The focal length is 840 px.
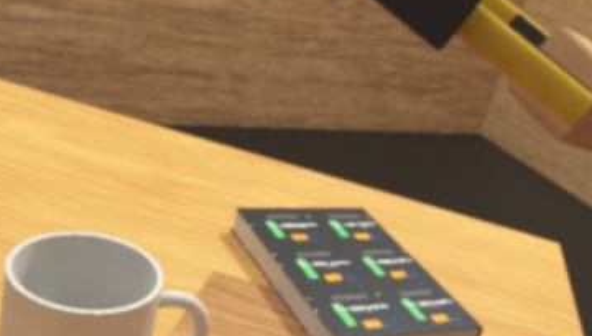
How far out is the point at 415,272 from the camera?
2.493 ft

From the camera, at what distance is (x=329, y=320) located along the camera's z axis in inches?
25.72

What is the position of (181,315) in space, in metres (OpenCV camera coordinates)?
(-0.089, 0.115, 0.659)

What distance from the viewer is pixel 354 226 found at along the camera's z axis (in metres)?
0.819

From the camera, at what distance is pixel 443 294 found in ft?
2.411

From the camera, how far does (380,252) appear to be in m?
0.780

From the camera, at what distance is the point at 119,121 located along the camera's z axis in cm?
99.0

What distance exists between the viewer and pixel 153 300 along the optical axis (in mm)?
506

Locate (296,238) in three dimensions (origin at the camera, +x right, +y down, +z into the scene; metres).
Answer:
(0.001, 0.064, 0.768)

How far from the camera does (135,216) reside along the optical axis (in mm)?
789

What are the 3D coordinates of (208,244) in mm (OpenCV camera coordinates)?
(-80, 70, 772)

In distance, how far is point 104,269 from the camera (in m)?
0.563
